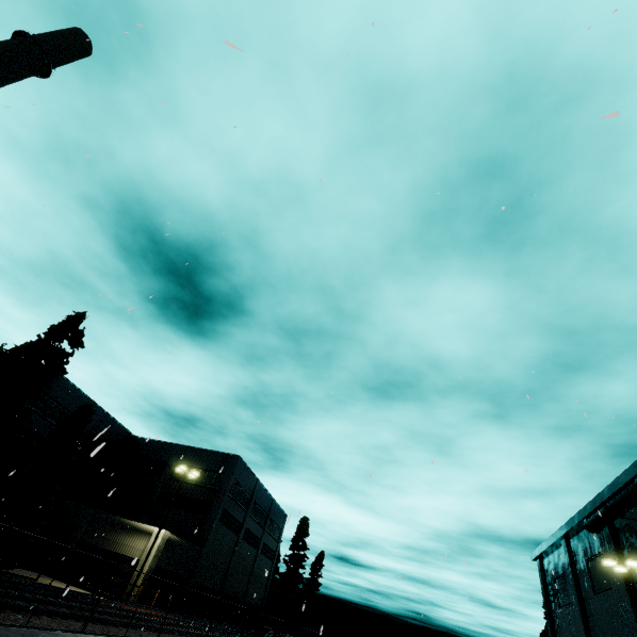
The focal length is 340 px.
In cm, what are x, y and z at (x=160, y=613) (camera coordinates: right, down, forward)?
(-1243, 2317, 2637)

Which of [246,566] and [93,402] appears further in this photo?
[246,566]

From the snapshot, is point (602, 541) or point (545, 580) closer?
point (602, 541)

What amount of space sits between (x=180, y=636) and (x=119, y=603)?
24.5 feet

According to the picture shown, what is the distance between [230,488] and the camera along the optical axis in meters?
40.6

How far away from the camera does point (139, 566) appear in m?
27.8

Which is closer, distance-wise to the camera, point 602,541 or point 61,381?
point 602,541

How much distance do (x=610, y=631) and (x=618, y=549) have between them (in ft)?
24.2

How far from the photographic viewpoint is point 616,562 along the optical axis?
22.1 m

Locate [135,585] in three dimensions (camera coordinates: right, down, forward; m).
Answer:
(-14.07, 20.61, 25.79)

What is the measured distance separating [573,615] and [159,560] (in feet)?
132

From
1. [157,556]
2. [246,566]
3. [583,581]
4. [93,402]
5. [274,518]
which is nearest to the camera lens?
[157,556]

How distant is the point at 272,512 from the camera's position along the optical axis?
52.9 metres

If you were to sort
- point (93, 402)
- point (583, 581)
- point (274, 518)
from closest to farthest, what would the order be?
point (583, 581) → point (93, 402) → point (274, 518)

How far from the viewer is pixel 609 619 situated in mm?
28484

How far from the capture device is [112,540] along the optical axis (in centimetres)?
2973

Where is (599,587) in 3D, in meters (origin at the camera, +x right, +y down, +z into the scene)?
(24.29, 23.60, 30.47)

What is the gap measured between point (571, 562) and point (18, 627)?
4471cm

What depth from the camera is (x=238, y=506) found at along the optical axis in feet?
139

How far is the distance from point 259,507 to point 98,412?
25123mm

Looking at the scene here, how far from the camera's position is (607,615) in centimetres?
2881

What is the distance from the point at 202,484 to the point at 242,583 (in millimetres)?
15808

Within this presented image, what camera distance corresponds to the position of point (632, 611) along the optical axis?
981 inches
